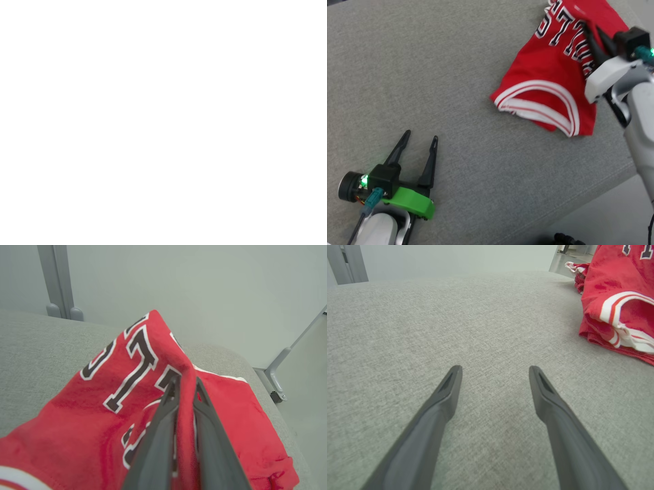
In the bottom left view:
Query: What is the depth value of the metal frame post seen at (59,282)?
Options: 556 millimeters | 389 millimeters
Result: 556 millimeters
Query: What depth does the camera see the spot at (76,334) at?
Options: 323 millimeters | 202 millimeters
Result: 323 millimeters
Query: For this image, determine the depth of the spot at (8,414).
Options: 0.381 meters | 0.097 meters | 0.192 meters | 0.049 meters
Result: 0.192 meters
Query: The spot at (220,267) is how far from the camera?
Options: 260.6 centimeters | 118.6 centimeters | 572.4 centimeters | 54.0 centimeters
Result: 54.0 centimeters
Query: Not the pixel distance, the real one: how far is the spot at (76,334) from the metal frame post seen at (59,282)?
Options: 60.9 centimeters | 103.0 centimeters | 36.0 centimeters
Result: 36.0 centimeters
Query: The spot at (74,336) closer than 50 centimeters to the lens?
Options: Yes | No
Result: Yes
